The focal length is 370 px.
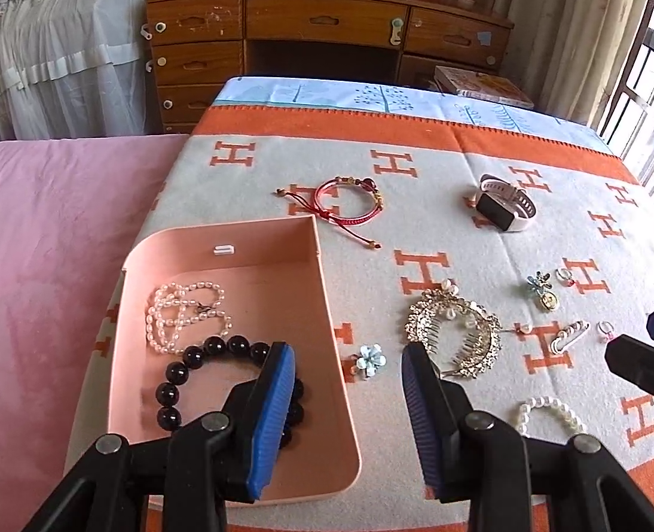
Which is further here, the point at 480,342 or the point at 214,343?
the point at 480,342

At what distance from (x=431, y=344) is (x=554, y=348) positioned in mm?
106

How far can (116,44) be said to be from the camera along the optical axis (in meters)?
0.922

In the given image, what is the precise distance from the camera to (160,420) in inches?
7.42

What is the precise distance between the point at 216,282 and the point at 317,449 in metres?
0.140

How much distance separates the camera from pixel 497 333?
253 mm

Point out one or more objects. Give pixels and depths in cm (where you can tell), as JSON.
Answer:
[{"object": "black bead bracelet", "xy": [197, 377]}, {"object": "pink tray", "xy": [289, 304], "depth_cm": 25.7}]

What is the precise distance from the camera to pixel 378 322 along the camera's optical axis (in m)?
0.257

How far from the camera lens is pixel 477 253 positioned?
0.999 ft

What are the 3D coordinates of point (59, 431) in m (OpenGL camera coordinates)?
(-0.292, -0.182, -0.289)

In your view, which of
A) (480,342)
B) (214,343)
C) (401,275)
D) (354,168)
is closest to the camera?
(214,343)

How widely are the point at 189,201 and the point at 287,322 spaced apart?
0.163 meters

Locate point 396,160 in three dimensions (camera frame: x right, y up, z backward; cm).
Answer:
(7.6, 11.6, -38.6)

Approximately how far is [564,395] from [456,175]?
0.255 meters

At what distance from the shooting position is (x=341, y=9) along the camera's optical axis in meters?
0.897

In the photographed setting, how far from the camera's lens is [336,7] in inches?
35.18

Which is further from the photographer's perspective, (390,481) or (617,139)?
(617,139)

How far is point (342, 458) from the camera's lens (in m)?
0.191
